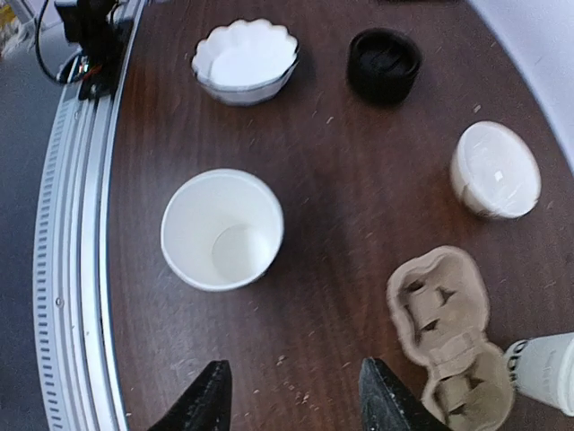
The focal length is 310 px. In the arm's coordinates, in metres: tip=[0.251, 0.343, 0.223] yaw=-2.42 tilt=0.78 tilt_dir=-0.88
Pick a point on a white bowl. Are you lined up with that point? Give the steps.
White bowl: at (246, 60)
Going straight down, the gripper lands at: (291, 342)
Gap right in the picture: about -0.060 m
Gap up in the picture: about 0.355 m
Picture right, in the arm's axes = (cos(yaw), sin(yaw)) = (cos(-2.42), sin(-2.42)) = (-0.751, -0.661)
Picture up, in the arm's axes = (-sin(yaw), cos(yaw)) = (0.661, -0.751)
Move = gap right * picture right + gap up * picture up = -0.060 * (-0.751, -0.661) + 0.355 * (0.661, -0.751) = (0.280, -0.227) m
Goal = tip + move = (0.251, 0.343) + (0.280, -0.227) = (0.531, 0.116) m
Length of the move = sqrt(0.280^2 + (-0.227)^2) = 0.360 m
Lined up (within 0.02 m)? 0.360 >= 0.02, so no
